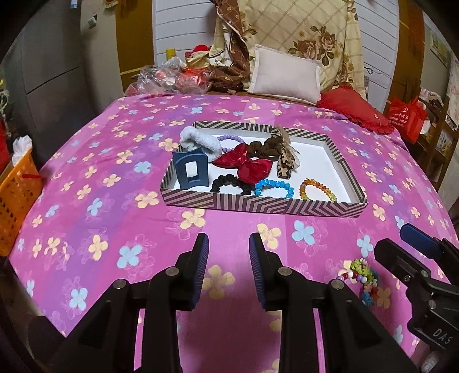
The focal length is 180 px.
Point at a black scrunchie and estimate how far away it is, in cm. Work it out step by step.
Pixel: (230, 179)
Edge pixels: (212, 182), (249, 185)
Apparent size = √((249 − 212)² + (185 − 182)²) = 37 px
Real size ≈ 5.9 cm
Depth = focal length × real size / apparent size = 180 × 5.9 / 37 = 28.7 cm
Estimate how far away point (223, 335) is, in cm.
14.2
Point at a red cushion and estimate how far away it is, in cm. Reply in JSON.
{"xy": [343, 100], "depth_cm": 64.4}
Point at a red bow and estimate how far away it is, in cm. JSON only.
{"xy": [251, 171], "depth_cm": 29.2}
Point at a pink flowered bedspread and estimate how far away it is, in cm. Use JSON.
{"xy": [99, 224], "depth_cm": 22.8}
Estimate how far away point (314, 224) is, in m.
0.24
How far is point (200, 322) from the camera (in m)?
0.15
